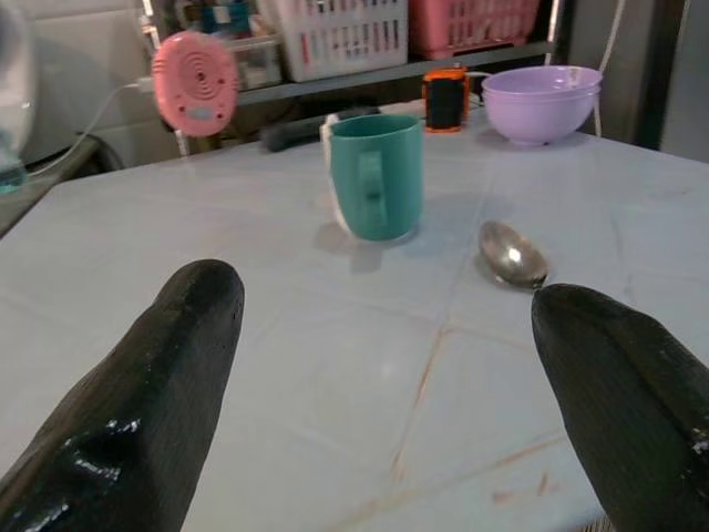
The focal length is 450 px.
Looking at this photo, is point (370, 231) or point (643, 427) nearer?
point (643, 427)

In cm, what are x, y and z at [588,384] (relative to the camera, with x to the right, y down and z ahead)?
(4.1, 2.1, 7.8)

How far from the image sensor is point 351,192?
0.35m

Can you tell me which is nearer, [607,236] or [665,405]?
[665,405]

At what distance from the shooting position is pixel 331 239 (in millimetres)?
406

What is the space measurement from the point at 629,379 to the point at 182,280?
0.08 metres

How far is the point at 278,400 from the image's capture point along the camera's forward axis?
0.24 m

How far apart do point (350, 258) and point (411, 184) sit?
7.8cm

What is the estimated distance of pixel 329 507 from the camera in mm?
185

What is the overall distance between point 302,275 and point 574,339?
0.28 meters

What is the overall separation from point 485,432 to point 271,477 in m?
0.10

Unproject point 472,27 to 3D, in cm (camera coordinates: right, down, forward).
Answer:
(21.7, -43.6, 82.3)

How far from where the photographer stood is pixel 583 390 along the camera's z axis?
0.08 metres

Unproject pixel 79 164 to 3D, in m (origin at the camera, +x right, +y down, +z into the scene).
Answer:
(-0.545, -0.195, 0.886)

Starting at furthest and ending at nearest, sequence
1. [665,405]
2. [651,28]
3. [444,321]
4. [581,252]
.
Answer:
[651,28]
[581,252]
[444,321]
[665,405]

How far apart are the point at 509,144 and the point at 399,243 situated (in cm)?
31.9

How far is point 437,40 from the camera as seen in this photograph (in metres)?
0.82

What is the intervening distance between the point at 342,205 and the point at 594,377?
305 millimetres

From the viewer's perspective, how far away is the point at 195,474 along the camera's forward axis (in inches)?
2.95

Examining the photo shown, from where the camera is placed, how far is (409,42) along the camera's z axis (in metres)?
0.87

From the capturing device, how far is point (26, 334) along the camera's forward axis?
332 millimetres

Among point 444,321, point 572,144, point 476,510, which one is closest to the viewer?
point 476,510

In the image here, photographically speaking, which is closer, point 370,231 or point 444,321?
point 444,321
